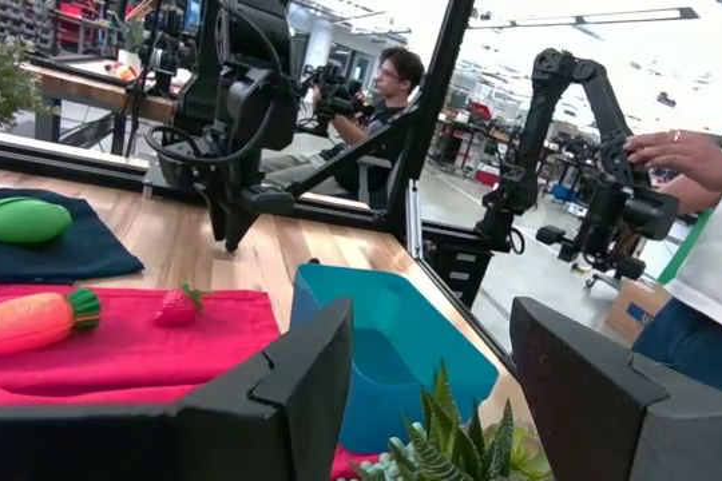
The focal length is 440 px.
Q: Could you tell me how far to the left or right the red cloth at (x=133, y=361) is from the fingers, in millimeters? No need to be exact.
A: left by 215
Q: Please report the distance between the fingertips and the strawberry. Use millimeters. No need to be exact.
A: 351
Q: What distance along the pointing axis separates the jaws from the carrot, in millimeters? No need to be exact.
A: 170
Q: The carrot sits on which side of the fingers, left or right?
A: left
